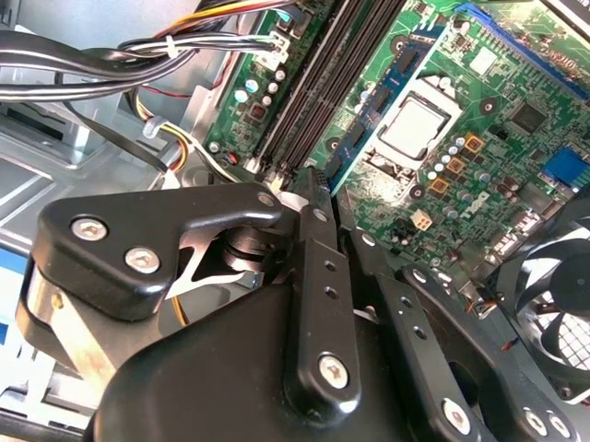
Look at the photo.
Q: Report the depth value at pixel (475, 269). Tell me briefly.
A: The depth of pixel (475, 269) is 281 millimeters.
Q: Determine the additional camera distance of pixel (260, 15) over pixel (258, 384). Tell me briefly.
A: The depth gap between pixel (258, 384) and the farther pixel (260, 15) is 143 millimeters.
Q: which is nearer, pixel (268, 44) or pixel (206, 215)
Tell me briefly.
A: In the depth comparison of pixel (268, 44) and pixel (206, 215), the closer one is pixel (206, 215).
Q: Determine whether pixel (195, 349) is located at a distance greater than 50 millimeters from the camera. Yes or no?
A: yes
